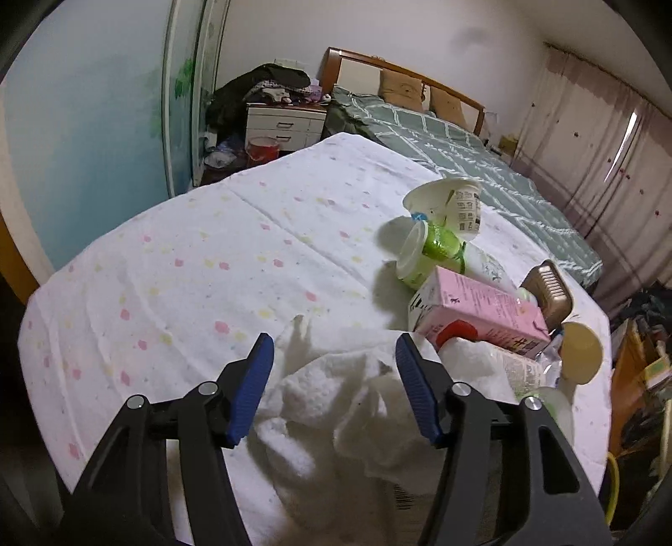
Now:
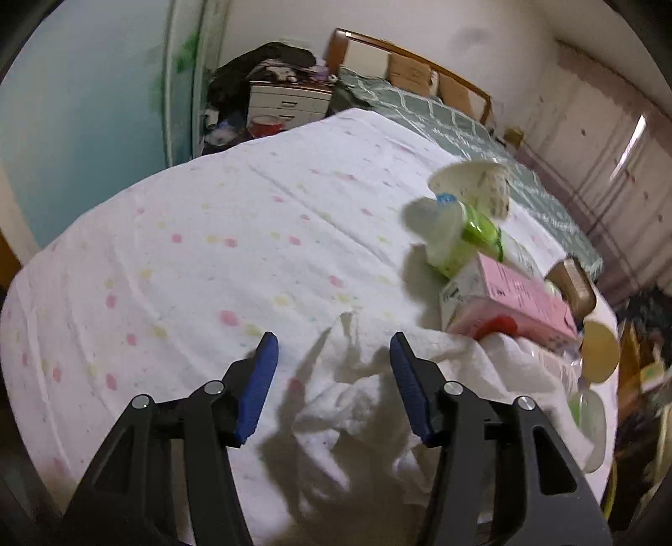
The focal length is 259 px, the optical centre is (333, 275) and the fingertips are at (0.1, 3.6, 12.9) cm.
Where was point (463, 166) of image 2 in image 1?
[433, 185]
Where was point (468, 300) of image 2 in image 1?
[428, 309]
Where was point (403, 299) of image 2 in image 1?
[373, 310]
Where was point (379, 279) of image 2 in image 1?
[351, 294]
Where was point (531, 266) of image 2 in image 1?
[498, 274]
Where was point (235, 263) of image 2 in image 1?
[227, 283]
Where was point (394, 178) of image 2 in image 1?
[373, 200]
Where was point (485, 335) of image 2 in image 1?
[446, 339]
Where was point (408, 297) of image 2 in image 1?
[378, 308]
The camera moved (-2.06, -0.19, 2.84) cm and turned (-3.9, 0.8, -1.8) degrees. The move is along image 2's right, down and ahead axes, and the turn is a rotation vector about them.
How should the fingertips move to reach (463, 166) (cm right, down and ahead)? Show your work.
In image 1: (433, 185)
Lens distortion: too large to triangulate
Depth ≈ 19.8 cm
Right of the camera ≈ 11.8 cm
Down from the camera ≈ -9.9 cm
Offset = (right, down, depth) - fingertips = (11.8, -9.9, 19.8) - (0.1, 3.6, 12.9) = (11.7, -13.5, 6.9) cm
If I closed now, would that point be between the fingertips? no
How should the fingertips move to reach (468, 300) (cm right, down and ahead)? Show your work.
In image 1: (428, 309)
Lens distortion: too large to triangulate
Depth ≈ 13.9 cm
Right of the camera ≈ 8.1 cm
Down from the camera ≈ 1.5 cm
Offset = (right, down, depth) - fingertips = (8.1, 1.5, 13.9) - (0.1, 3.6, 12.9) = (8.0, -2.1, 1.0) cm
If I closed now, would that point be between the fingertips? no
